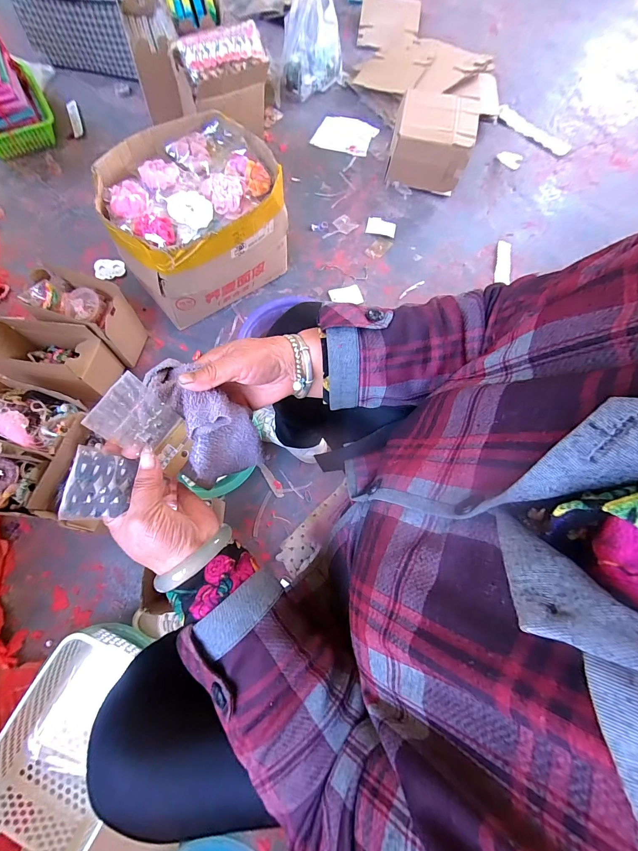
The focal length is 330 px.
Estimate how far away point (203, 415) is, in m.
0.281
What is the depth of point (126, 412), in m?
0.263
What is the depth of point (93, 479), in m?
0.259
